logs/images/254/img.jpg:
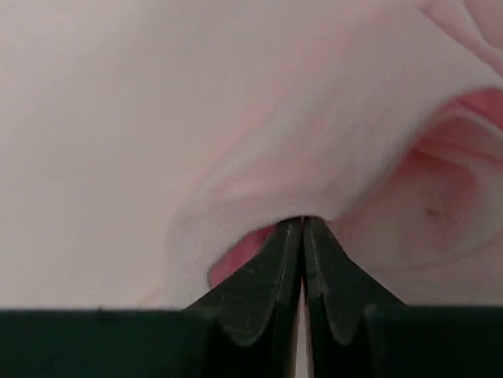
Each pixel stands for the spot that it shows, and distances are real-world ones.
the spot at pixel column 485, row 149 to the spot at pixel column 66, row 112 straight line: 146 mm
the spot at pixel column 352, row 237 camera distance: 190 mm
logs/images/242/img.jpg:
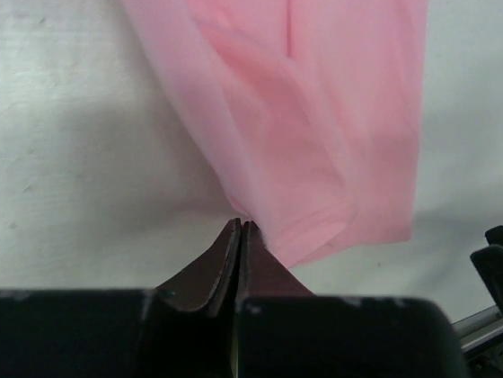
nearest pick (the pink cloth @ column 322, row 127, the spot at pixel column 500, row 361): The pink cloth @ column 322, row 127
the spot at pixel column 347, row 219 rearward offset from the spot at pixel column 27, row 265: 74 mm
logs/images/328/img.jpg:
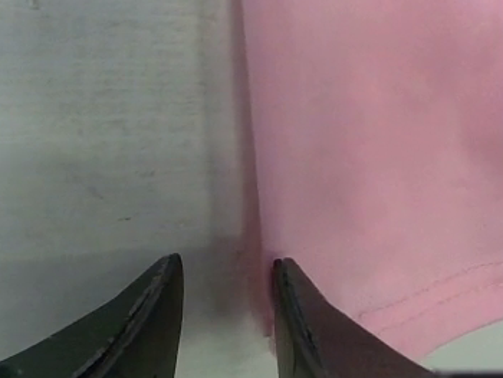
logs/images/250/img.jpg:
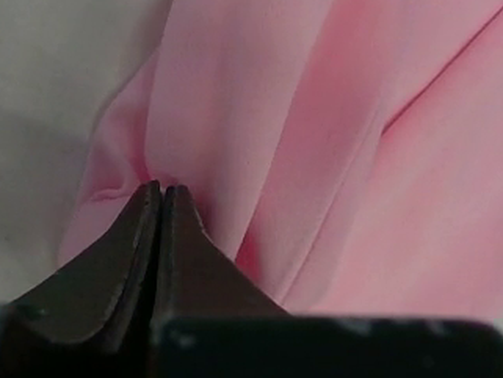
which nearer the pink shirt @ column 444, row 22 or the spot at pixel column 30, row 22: The spot at pixel column 30, row 22
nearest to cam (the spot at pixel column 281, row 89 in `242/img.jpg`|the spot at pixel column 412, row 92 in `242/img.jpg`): The spot at pixel column 281, row 89 in `242/img.jpg`
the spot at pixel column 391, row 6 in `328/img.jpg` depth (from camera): 155 mm
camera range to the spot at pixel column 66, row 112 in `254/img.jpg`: 176 mm
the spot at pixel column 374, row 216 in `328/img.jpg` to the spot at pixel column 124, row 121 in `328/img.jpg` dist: 82 mm
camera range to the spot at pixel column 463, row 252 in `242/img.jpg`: 340 mm
